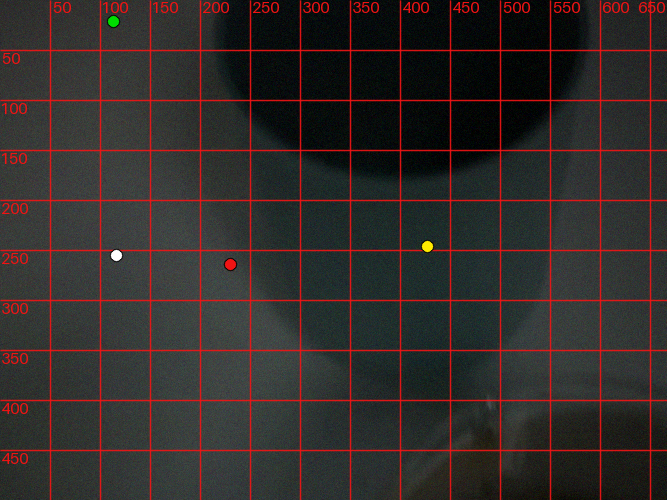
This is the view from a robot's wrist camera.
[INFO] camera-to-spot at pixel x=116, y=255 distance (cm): 36
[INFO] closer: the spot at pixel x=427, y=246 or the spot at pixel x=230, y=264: spot at pixel x=427, y=246
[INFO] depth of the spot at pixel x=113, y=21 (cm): 40
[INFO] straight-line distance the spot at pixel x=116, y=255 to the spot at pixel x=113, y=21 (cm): 8
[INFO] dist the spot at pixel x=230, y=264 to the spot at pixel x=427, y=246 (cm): 10
